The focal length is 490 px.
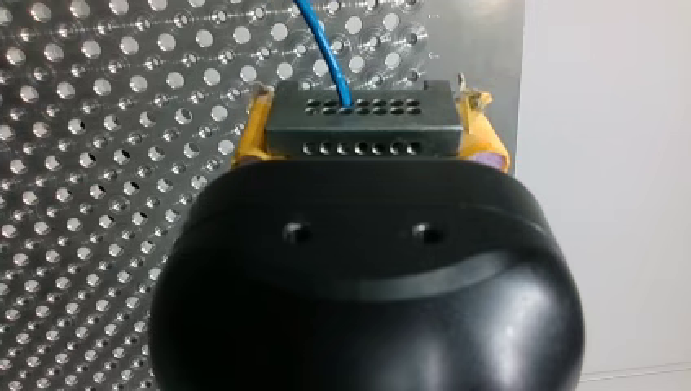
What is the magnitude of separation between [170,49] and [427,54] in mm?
142

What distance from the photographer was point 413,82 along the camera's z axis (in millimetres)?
281

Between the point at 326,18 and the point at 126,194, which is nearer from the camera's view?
the point at 326,18

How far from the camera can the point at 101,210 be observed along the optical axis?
0.992ft

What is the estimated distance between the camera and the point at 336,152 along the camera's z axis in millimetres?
119

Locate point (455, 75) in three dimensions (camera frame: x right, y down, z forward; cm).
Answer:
(6.3, -7.2, 28.1)

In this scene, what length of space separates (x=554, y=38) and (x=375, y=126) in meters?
0.262

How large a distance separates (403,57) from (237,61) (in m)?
0.093

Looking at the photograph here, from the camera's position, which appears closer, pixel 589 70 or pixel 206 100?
pixel 206 100

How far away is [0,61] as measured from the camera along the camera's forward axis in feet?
0.873

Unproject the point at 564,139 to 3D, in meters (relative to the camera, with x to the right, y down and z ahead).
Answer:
(0.158, -0.044, 0.353)

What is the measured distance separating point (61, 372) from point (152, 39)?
0.803 ft

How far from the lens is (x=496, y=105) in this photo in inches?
11.31

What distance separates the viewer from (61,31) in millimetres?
262

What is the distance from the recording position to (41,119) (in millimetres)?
279

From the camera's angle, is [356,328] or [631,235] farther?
[631,235]

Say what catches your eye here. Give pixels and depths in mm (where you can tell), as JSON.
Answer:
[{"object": "perforated table", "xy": [98, 163], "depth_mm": 291}, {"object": "thin blue cable", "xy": [326, 49]}]

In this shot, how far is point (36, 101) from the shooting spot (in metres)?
0.275
